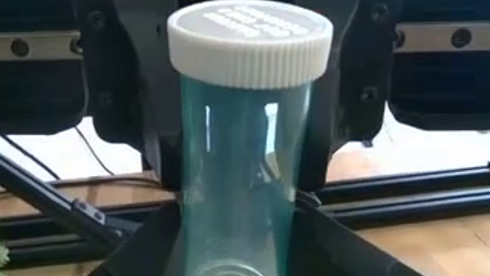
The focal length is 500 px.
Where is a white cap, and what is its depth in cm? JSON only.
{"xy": [250, 43], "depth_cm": 7.3}
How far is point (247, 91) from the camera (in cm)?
7.7
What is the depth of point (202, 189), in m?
0.090
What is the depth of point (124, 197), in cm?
61.6
